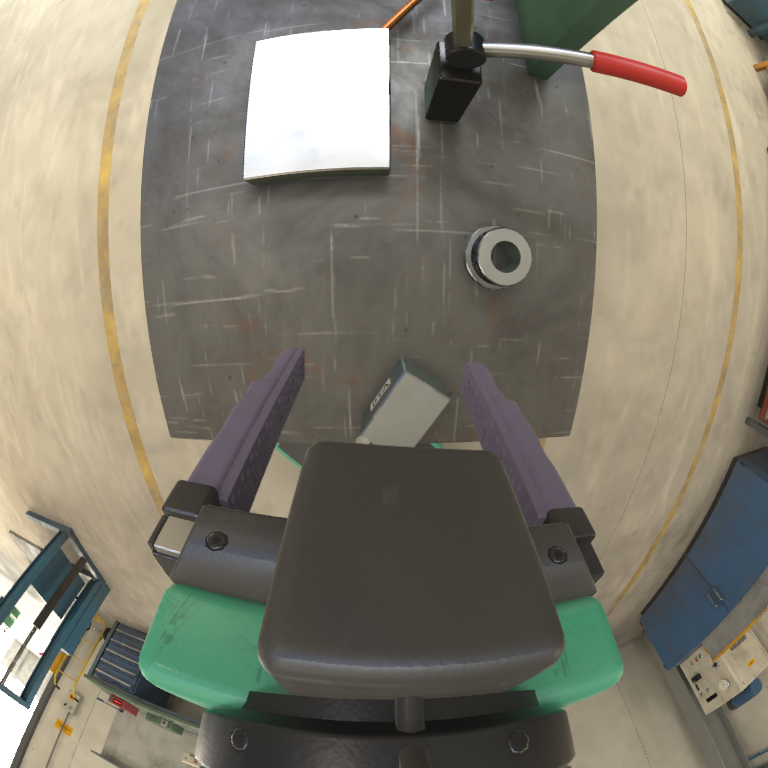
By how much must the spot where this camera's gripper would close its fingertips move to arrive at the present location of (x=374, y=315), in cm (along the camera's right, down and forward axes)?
(-1.1, -7.1, 20.7)

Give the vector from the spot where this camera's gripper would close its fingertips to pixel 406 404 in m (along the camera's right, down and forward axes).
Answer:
(0.023, 0.029, 0.179)

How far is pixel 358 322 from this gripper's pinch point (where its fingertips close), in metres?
0.220

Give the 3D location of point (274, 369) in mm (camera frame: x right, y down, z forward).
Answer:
(-48, -6, 140)

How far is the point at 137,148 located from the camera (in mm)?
877

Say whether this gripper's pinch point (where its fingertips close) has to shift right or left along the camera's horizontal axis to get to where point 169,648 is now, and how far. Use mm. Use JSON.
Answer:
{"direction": "left", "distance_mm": 33}

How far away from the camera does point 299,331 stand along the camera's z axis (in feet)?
1.245

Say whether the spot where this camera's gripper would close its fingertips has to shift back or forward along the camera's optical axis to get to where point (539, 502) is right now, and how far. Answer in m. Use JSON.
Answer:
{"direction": "back", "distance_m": 0.086}

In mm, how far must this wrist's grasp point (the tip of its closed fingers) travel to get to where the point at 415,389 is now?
177

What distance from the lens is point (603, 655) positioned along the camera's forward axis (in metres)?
0.034

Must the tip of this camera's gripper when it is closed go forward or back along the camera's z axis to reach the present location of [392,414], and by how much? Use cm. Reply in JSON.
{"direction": "forward", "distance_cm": 18.3}

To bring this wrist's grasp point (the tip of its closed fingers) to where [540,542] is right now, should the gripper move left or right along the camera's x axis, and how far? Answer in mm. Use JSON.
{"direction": "right", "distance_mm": 32}

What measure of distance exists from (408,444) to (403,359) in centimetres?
9.6

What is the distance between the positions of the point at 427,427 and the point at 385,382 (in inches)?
2.88

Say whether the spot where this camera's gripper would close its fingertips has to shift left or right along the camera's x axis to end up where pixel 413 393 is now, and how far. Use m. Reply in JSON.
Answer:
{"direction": "right", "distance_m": 0.030}

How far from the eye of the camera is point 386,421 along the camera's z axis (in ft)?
1.162

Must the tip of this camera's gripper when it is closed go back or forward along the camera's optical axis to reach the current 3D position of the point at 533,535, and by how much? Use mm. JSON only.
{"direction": "back", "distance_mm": 108}

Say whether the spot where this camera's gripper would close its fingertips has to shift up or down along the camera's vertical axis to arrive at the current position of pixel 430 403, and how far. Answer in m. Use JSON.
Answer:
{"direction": "down", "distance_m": 0.028}

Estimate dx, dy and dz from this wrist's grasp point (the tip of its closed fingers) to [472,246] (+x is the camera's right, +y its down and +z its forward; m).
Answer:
(0.097, -0.144, 0.169)

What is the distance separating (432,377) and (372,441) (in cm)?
10.3
